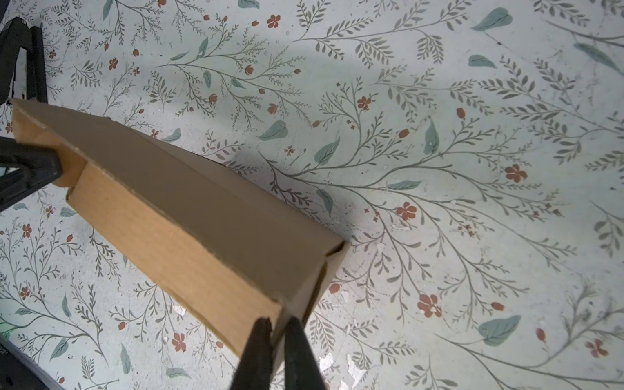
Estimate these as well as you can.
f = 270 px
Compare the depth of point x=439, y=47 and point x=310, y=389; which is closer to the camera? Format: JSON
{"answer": "point x=310, y=389"}
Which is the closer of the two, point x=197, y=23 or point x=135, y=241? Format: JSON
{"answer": "point x=135, y=241"}
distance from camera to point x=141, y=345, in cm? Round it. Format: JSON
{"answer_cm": 30}
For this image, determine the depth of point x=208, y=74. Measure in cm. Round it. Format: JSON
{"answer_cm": 31}
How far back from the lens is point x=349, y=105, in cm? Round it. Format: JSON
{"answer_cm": 28}
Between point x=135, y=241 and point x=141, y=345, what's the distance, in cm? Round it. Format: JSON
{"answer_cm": 23}
